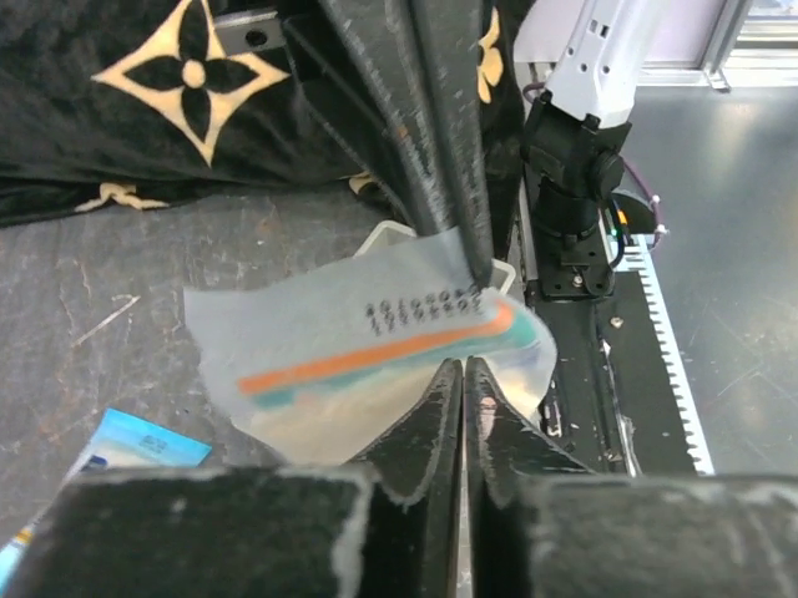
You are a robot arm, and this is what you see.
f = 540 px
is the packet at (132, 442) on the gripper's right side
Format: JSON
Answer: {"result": false}
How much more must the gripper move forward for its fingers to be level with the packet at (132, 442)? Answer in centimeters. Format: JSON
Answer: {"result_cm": 10.2}
